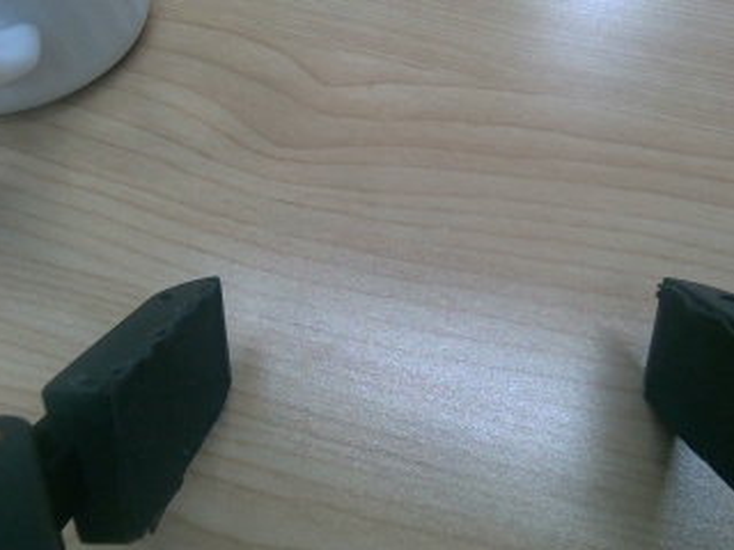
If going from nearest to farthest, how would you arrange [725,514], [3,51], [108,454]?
[108,454] < [725,514] < [3,51]

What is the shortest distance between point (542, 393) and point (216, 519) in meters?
0.07

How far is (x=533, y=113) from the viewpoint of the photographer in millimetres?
135

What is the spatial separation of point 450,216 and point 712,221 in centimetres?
6.4

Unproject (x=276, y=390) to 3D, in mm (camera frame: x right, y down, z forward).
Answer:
(-18, 24, 103)

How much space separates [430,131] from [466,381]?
6.8cm

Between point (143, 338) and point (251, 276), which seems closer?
point (143, 338)

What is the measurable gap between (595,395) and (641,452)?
13 mm

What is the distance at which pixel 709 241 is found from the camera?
0.12 meters

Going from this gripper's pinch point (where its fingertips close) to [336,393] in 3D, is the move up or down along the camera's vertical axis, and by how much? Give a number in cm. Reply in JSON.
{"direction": "down", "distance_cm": 1.8}

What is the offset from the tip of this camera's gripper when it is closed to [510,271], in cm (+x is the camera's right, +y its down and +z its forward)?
(1.8, -0.7, 0.1)

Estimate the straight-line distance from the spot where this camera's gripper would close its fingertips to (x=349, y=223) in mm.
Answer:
28

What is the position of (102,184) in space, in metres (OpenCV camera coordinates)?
(-0.067, -0.023, 0.130)

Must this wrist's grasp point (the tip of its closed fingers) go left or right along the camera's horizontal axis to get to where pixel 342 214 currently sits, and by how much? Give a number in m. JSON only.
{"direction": "left", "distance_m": 0.021}

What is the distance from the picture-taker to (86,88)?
0.15 meters

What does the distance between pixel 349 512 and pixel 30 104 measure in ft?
0.44

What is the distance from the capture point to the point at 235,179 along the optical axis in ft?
0.42

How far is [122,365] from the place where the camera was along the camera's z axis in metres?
0.06

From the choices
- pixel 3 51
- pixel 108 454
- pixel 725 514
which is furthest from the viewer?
pixel 3 51

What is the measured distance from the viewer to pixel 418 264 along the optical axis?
115 millimetres

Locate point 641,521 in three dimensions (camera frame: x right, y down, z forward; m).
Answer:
(0.050, 0.045, 0.089)

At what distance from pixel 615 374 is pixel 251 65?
5.05 inches

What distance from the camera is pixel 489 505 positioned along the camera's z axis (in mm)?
91

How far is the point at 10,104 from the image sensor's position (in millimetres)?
135

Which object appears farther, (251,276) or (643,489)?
(251,276)

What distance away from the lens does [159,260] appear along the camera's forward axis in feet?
0.39

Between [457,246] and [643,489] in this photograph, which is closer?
[643,489]
